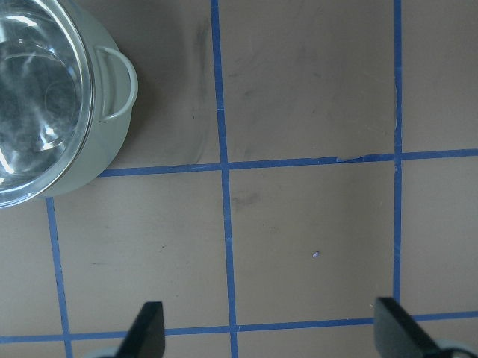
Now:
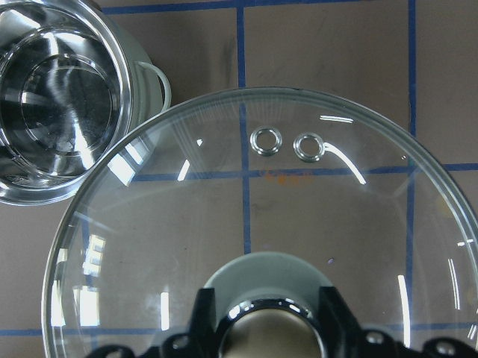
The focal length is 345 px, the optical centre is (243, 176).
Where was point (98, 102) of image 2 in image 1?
[60, 92]
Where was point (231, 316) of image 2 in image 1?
moved
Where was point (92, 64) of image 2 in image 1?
[51, 50]
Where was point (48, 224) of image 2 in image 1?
[13, 226]
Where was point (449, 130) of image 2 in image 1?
[436, 115]
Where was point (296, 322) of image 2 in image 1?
moved
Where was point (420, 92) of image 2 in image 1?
[406, 75]
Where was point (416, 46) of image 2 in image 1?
[402, 27]
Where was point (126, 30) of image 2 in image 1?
[89, 11]
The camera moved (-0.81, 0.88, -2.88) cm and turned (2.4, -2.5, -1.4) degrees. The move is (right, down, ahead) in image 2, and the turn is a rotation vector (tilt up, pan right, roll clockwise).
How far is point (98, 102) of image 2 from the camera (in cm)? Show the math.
In image 1: (60, 92)
Lens distortion: small
Corrected for the turn = (60, 92) rotated by (-2.4, 2.5, 1.4) degrees = (82, 105)
Shift in x = 82 − 98 = -16 px
Pixels from centre = 82 − 243 = -161 px
Depth = (focal length × move right − pixels from centre × move ahead) ÷ shift = (345 × (-0.81) − (-161) × (-2.88)) ÷ (-16) = (-279.45 − 463.68) ÷ (-16) = -743.13 ÷ (-16) = 46.4 cm
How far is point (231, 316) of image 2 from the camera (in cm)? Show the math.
In image 1: it moved, so can't triangulate
Estimated depth ≈ 14.2 cm
